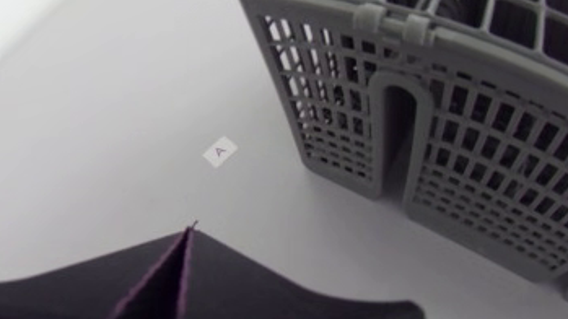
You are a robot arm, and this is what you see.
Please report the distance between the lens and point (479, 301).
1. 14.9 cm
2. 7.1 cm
1. 14.9 cm
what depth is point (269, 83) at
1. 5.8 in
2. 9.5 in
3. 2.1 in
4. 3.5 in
2. 9.5 in
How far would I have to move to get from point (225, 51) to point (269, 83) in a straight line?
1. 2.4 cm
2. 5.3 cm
2. 5.3 cm
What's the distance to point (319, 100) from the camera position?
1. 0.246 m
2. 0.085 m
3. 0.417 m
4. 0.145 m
4. 0.145 m
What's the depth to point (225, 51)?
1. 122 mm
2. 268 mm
2. 268 mm
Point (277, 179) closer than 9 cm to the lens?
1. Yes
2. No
2. No
